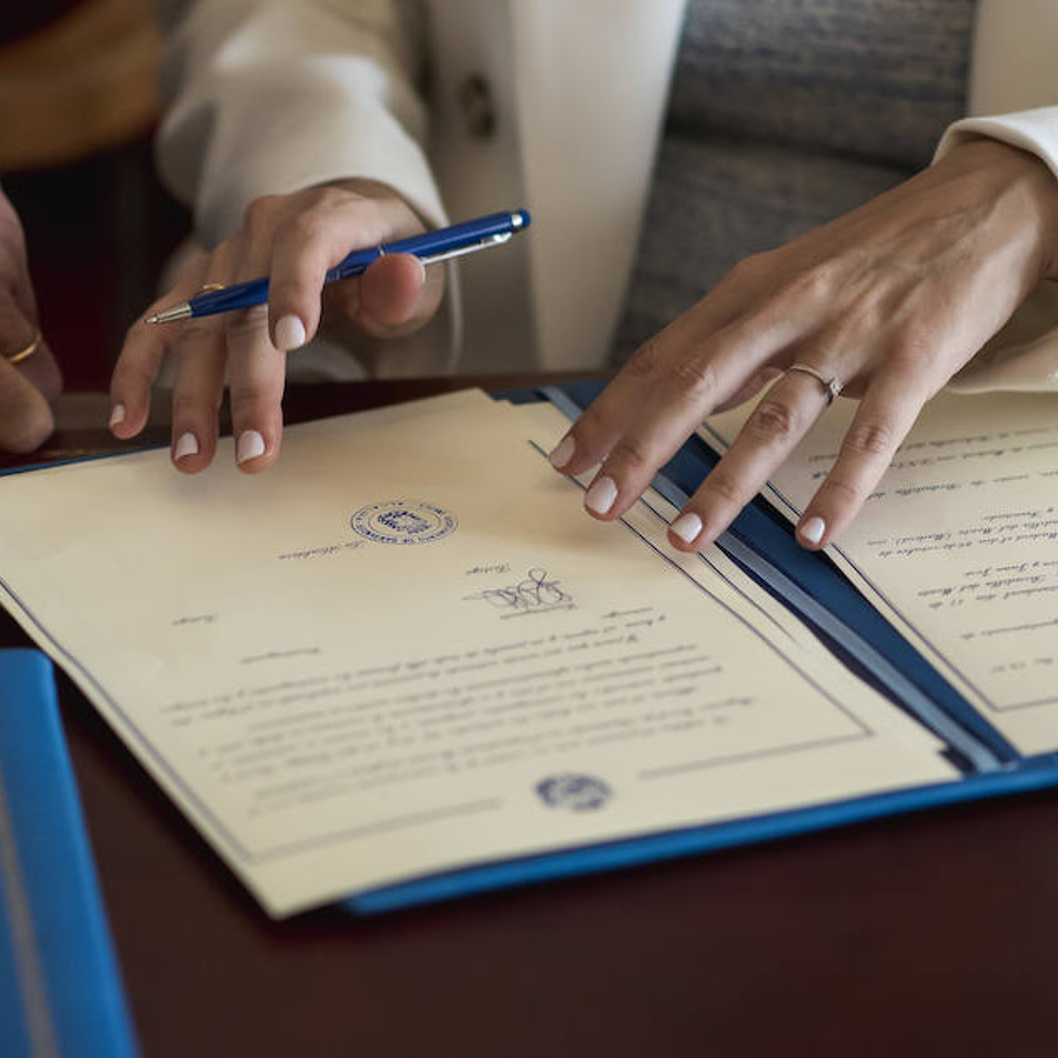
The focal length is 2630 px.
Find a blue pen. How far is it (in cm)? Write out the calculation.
Position in the image: (369, 259)
Edge pixels: (149, 317), (529, 217)
Size in the image = √((529 − 149)² + (317 − 217)²) = 393 px
Real size ≈ 13.6 cm
Distance = focal length × real size / size in the image = 2630 × 13.6 / 393 = 91.0 cm
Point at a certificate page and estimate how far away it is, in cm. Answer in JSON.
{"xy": [414, 650], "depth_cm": 76.2}
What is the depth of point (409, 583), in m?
0.80
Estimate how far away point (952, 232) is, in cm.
89.1
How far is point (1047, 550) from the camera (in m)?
0.83
